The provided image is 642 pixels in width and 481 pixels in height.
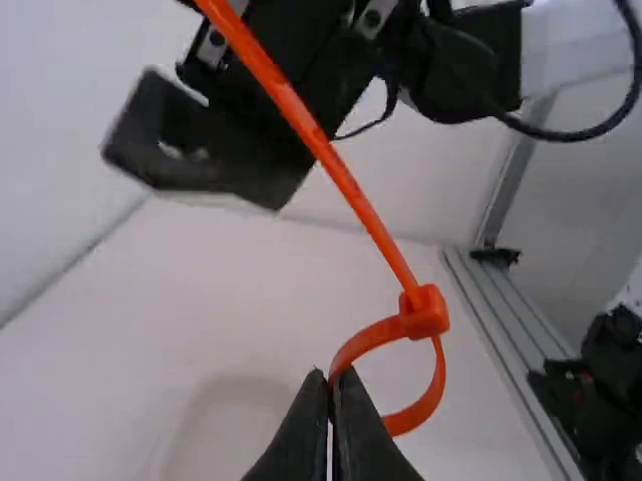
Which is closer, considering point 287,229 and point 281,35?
point 281,35

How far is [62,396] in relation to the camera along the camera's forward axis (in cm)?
41.3

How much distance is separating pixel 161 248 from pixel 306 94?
639 mm

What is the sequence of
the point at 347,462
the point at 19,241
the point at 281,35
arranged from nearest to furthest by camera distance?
the point at 347,462 → the point at 281,35 → the point at 19,241

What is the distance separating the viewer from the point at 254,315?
59.2 cm

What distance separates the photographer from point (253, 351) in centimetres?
52.3

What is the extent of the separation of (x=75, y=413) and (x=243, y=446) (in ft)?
0.576

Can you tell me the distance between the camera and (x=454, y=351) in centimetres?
60.4

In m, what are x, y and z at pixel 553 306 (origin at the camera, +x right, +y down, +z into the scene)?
(0.568, 0.157, 0.988)

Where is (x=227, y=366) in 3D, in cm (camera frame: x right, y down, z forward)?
(-12.8, 15.3, 48.9)

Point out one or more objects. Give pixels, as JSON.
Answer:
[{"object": "straight strap", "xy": [301, 114]}]

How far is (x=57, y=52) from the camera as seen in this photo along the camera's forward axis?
529 mm

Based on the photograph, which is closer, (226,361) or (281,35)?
(281,35)

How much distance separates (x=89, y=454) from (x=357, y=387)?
0.405 meters

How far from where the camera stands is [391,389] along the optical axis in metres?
0.509

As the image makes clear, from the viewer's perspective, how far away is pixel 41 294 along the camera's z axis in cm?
54.7

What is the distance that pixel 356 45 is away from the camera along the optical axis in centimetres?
14.4

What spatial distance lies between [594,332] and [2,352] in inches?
26.01
